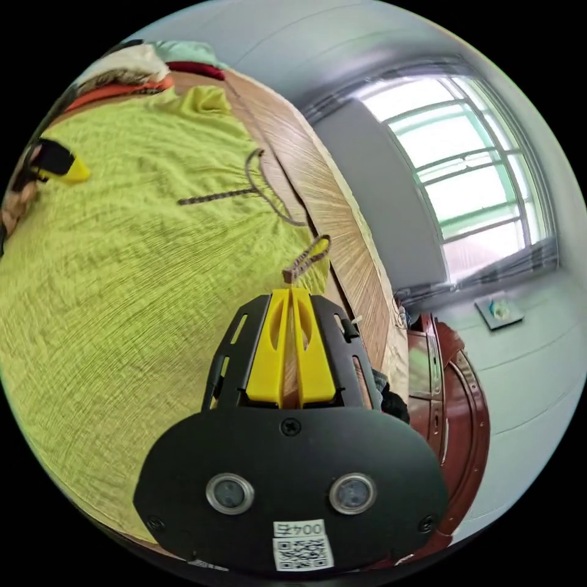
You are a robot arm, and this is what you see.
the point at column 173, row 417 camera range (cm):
13.7
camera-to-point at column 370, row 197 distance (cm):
159.6
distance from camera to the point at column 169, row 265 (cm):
17.7
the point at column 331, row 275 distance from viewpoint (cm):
50.6
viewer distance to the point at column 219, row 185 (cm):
25.5
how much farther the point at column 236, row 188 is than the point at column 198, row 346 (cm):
9.7
